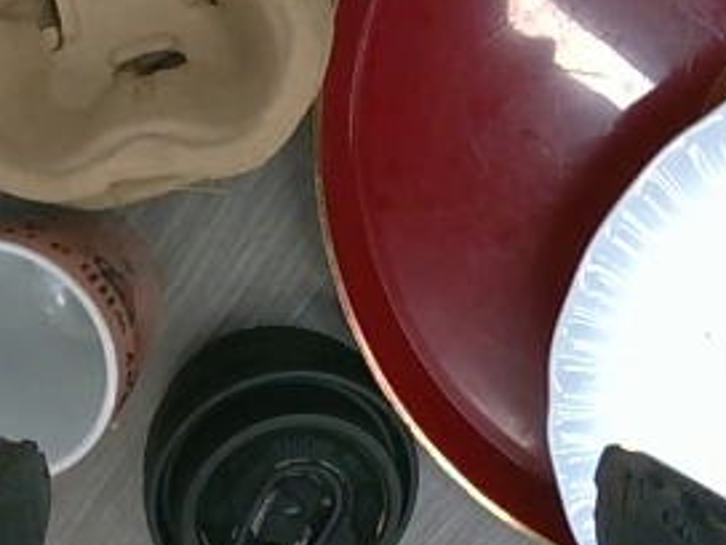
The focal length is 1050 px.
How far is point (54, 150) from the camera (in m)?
0.27
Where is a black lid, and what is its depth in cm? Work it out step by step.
Location: (276, 460)
Edges: (158, 544), (386, 401)
Size in pixels = √((386 − 158)² + (544 − 401)²) = 269 px
Actual size ≈ 8.5 cm
Distance from the camera = focal length × actual size / size in pixels = 1050 × 8.5 / 269 = 33.2 cm
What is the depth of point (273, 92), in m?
0.26
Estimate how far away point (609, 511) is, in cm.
14.2
